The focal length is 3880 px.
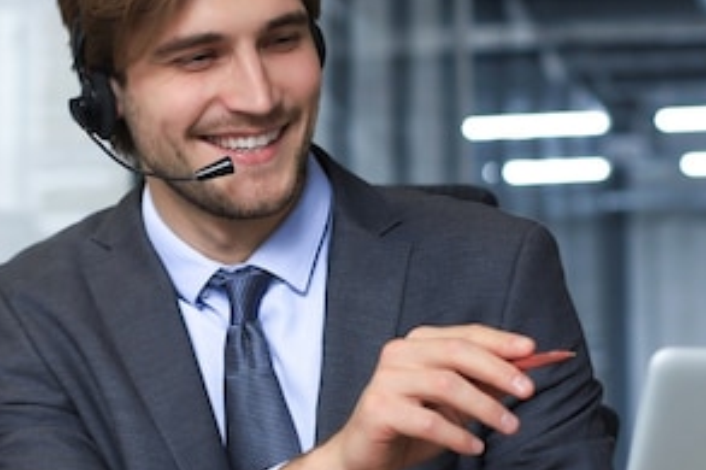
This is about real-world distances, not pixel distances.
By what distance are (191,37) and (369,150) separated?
8.61m

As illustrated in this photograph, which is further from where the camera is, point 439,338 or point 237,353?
point 237,353

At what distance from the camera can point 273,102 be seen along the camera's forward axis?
3333 mm

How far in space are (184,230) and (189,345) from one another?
252 millimetres

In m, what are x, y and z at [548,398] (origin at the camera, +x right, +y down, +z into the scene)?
(0.16, 0.13, 3.12)

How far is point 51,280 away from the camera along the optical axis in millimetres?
3377

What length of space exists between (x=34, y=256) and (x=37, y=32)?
5366 mm

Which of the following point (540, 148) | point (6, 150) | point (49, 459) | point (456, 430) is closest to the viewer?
point (456, 430)

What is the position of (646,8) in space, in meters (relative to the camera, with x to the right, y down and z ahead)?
(1.49, -1.14, 19.62)

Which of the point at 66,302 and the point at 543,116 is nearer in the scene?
the point at 66,302

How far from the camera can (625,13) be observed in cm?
1954

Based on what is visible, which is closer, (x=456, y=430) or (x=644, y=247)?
(x=456, y=430)

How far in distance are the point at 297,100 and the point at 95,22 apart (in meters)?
0.20

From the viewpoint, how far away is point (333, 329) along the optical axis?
10.6ft

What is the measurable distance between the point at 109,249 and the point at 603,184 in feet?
52.8

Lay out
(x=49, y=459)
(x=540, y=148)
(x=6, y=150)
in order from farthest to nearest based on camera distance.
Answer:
(x=540, y=148)
(x=6, y=150)
(x=49, y=459)

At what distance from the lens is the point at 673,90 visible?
1925 centimetres

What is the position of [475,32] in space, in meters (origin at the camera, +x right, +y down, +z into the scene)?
(0.57, -0.94, 17.95)

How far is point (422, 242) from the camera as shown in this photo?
11.1 feet

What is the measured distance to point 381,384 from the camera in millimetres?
2280

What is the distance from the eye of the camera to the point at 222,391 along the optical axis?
325cm

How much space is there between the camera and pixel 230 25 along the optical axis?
11.0 feet

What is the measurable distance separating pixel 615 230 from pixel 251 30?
16.8 m
